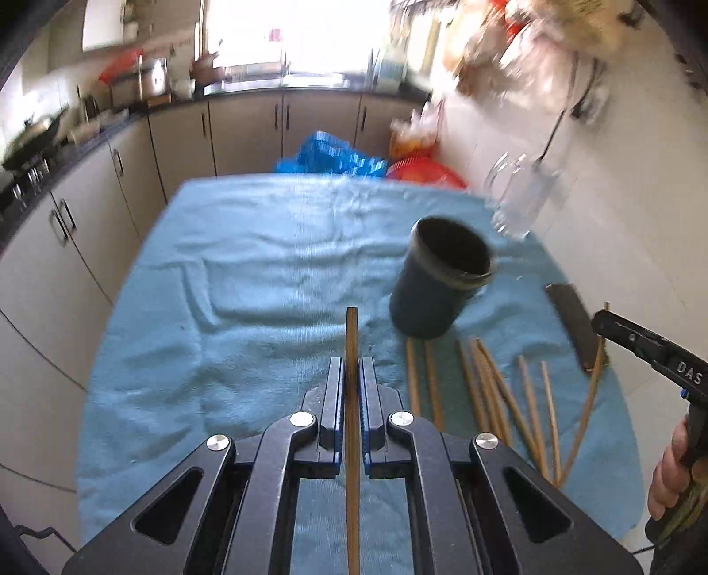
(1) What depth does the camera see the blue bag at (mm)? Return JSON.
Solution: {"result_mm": 731}
